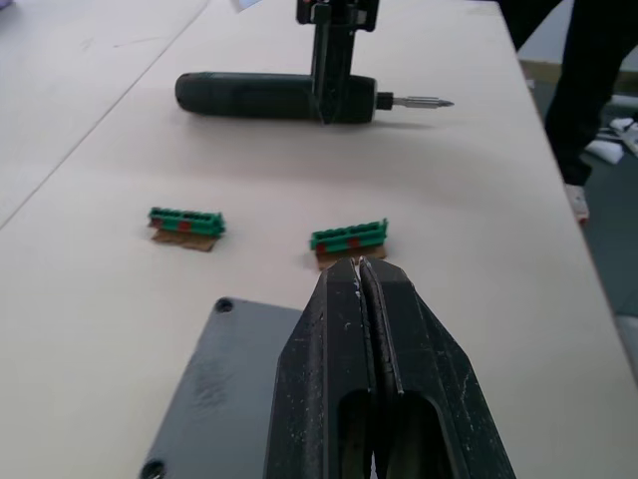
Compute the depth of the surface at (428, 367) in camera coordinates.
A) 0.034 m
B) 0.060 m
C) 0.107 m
B
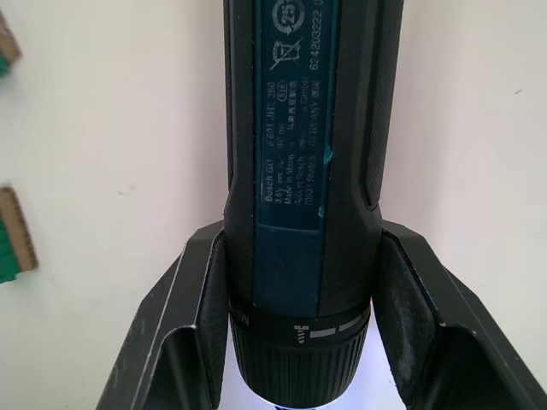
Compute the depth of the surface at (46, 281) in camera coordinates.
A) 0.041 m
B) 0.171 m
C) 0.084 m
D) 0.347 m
B
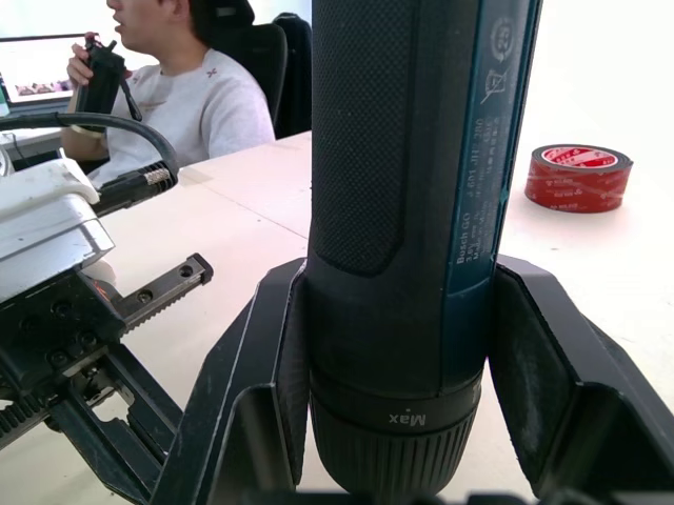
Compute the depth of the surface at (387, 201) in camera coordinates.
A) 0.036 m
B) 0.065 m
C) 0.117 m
B
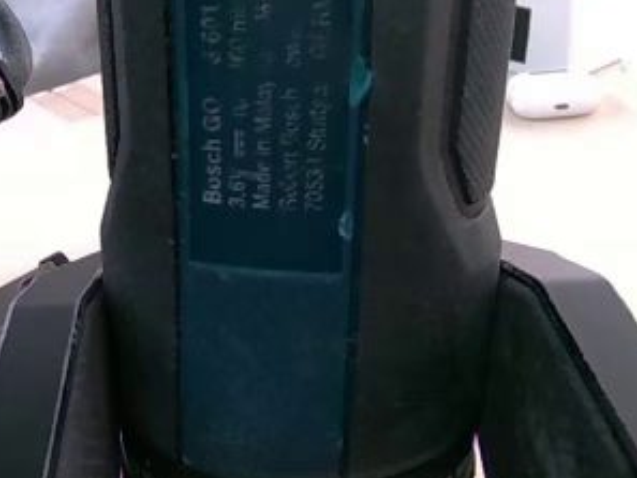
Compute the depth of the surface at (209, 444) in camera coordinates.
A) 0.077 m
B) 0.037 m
A
